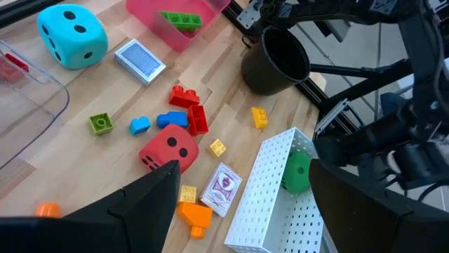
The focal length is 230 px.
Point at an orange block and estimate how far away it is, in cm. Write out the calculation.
Location: (195, 213)
Opposite edges: (181, 217), (209, 224)
Apparent size = √((209 - 181)² + (224 - 217)²) = 29 px
True size ≈ 5.5 cm
Depth = focal length · true size / apparent size = 230 · 5.5 / 29 = 43.6 cm
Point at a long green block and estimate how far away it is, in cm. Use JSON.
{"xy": [186, 21], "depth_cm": 59.1}
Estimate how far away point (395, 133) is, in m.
0.385
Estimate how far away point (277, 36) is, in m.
0.657
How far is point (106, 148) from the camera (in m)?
0.416
